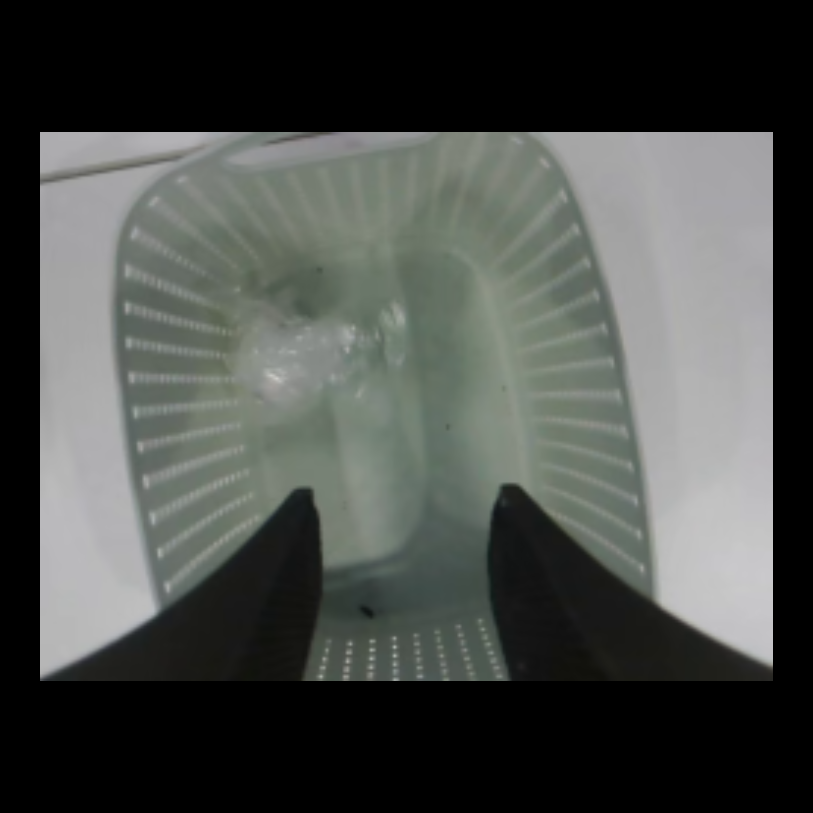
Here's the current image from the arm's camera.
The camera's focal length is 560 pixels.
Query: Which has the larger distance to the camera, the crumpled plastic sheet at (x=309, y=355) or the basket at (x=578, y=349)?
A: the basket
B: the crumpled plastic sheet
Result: B
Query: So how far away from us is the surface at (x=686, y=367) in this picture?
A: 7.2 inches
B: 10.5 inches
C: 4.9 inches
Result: B
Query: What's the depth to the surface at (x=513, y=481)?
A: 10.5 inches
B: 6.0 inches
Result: A
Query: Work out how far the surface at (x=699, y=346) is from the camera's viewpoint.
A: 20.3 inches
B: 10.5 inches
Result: B
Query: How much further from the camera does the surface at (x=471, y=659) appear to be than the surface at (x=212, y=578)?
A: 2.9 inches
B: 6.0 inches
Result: B
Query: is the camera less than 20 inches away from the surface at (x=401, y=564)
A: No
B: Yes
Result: B
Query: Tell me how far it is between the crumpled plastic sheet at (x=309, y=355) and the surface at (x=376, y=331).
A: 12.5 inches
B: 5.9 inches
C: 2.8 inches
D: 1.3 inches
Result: D
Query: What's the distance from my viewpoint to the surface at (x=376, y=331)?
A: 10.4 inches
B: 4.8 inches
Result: A
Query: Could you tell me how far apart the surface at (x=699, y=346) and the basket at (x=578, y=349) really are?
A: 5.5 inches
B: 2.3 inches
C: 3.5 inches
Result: C
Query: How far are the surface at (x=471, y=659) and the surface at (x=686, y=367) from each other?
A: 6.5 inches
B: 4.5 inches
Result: A
